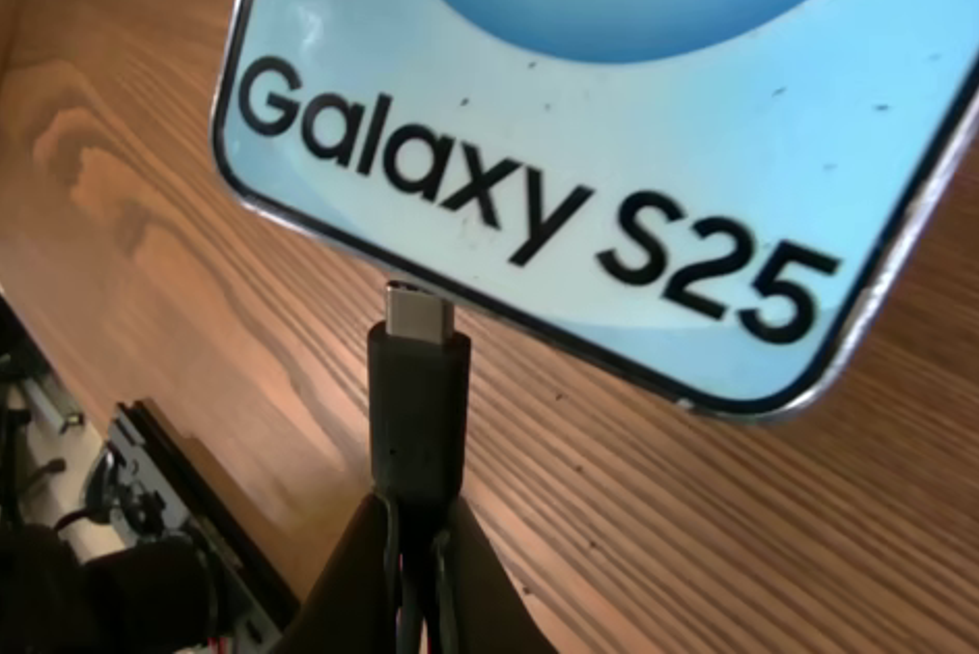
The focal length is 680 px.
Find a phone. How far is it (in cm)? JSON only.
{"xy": [614, 111], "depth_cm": 6.0}
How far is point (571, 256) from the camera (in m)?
0.063
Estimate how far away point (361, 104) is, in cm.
7.0
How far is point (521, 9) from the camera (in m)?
0.063
